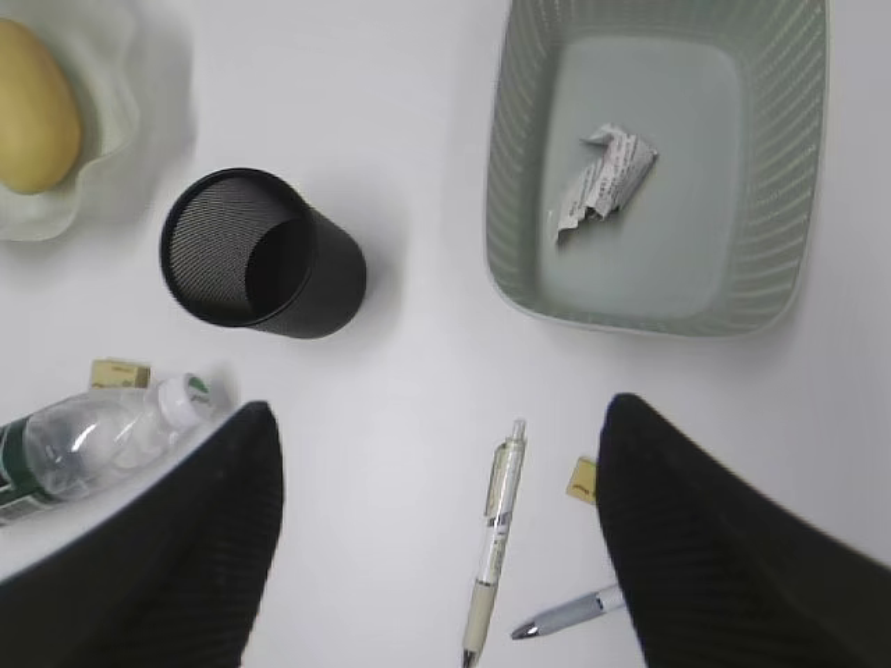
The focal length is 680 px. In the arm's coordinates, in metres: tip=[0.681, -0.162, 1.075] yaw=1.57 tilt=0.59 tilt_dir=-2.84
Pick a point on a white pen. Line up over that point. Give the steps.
White pen: pixel (508, 455)
Spot straight below the gripper: (527, 411)
Error right in the image: about -0.011 m
Error up in the image: about -0.025 m
Image right, in the arm's axes = (cos(yaw), sin(yaw)) = (cos(1.57), sin(1.57)) = (0.001, 1.000)
Image up, in the arm's axes = (-sin(yaw), cos(yaw)) = (-1.000, 0.001)
Move = error right * image right + error up * image up = -0.011 * (0.001, 1.000) + (-0.025) * (-1.000, 0.001) = (0.025, -0.011) m
Goal = tip + move = (0.681, -0.162) + (0.025, -0.011) = (0.706, -0.173) m
Length of the move = sqrt(0.025^2 + (-0.011)^2) = 0.027 m
Lined up before moving (within 0.02 m)? 0.027 >= 0.02, so no
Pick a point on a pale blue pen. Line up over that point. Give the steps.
Pale blue pen: pixel (595, 604)
Spot straight below the gripper: (527, 411)
Error right in the image: about 0.035 m
Error up in the image: about -0.106 m
Image right, in the arm's axes = (cos(yaw), sin(yaw)) = (cos(1.57), sin(1.57)) = (0.001, 1.000)
Image up, in the arm's axes = (-sin(yaw), cos(yaw)) = (-1.000, 0.001)
Move = error right * image right + error up * image up = 0.035 * (0.001, 1.000) + (-0.106) * (-1.000, 0.001) = (0.106, 0.035) m
Goal = tip + move = (0.681, -0.162) + (0.106, 0.035) = (0.787, -0.127) m
Length of the move = sqrt(0.106^2 + 0.035^2) = 0.112 m
Lined up before moving (within 0.02 m)? 0.112 >= 0.02, so no
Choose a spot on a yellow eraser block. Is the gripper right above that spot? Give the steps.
Yellow eraser block: pixel (109, 372)
Spot straight below the gripper: (527, 411)
Error right in the image: about -0.263 m
Error up in the image: about 0.027 m
Image right, in the arm's axes = (cos(yaw), sin(yaw)) = (cos(1.57), sin(1.57)) = (0.001, 1.000)
Image up, in the arm's axes = (-sin(yaw), cos(yaw)) = (-1.000, 0.001)
Move = error right * image right + error up * image up = -0.263 * (0.001, 1.000) + 0.027 * (-1.000, 0.001) = (-0.027, -0.263) m
Goal = tip + move = (0.681, -0.162) + (-0.027, -0.263) = (0.654, -0.425) m
Length of the move = sqrt((-0.027)^2 + (-0.263)^2) = 0.264 m
Lined up (within 0.02 m)? 0.264 >= 0.02, so no
